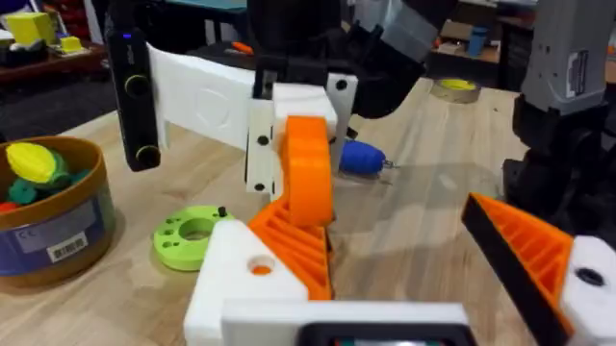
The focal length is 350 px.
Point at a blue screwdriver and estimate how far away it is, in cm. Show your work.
Location: (361, 157)
Edge pixels: (368, 144), (368, 174)
Apparent size = 174 - 144 = 30 px
True size: about 4.3 cm
Distance = focal length * true size / apparent size = 350 * 4.3 / 30 = 50.2 cm
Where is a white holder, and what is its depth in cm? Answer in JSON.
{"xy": [239, 282], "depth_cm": 9.8}
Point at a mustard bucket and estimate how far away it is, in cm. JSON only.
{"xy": [48, 221], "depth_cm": 29.7}
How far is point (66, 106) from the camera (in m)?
2.780
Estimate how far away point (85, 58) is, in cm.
133.9
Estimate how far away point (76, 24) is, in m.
3.058
